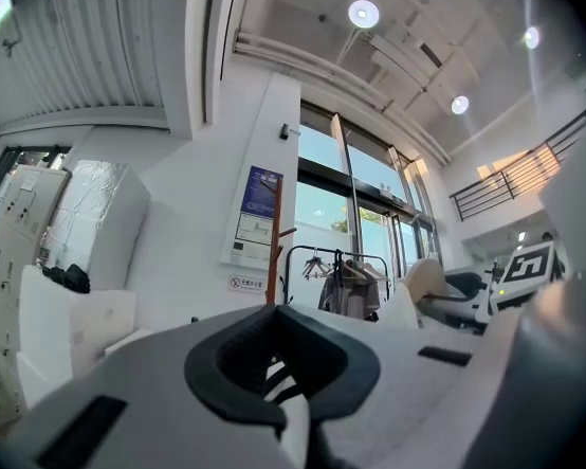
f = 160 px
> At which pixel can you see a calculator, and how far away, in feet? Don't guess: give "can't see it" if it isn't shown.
can't see it
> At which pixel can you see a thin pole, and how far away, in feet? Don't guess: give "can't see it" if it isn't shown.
(273, 266), 2.0 ft
